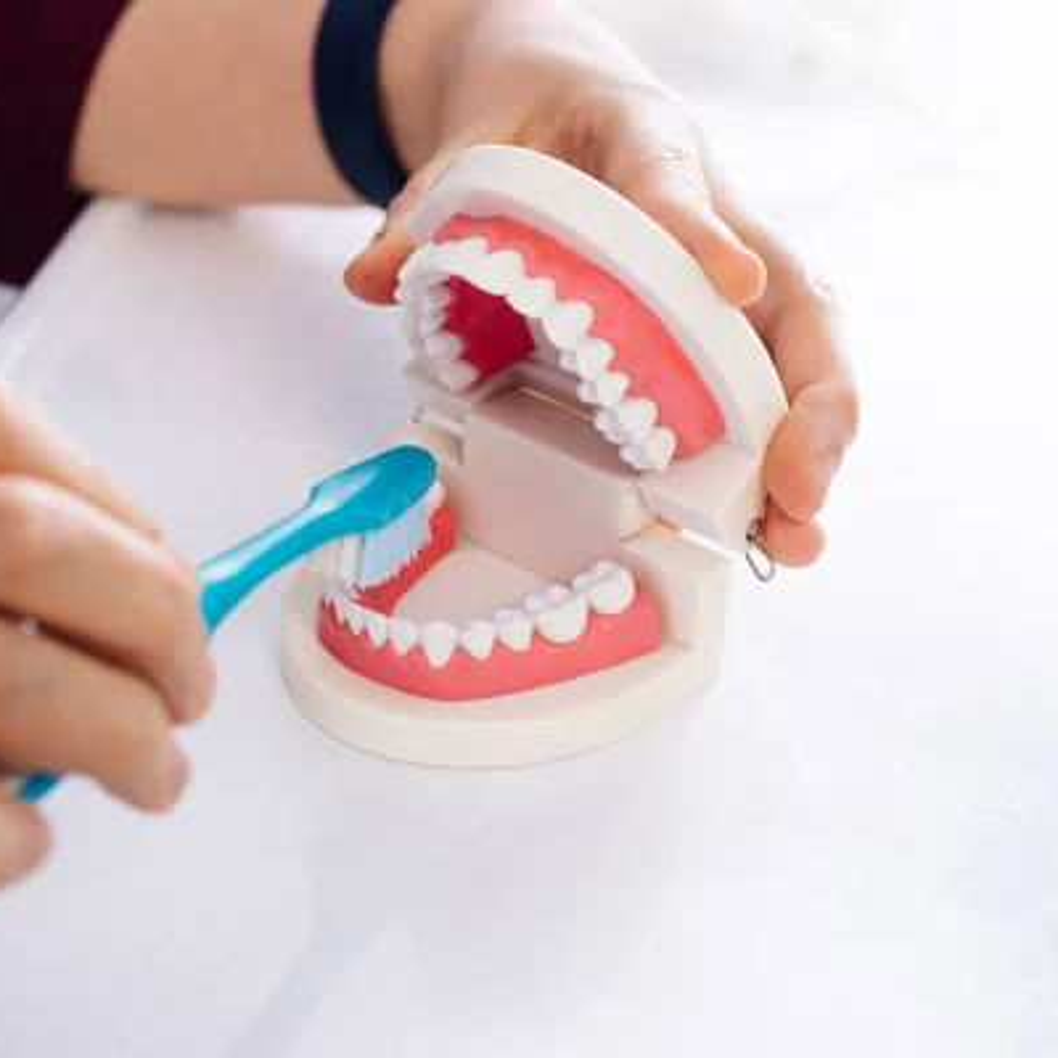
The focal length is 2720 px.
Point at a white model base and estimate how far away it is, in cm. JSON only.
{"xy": [493, 718], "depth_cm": 53.5}
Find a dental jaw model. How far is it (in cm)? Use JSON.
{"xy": [548, 482], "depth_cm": 55.6}
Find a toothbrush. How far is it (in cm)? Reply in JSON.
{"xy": [321, 530], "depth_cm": 53.0}
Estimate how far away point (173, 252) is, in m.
0.667
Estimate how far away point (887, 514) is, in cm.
60.3
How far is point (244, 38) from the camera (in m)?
0.668
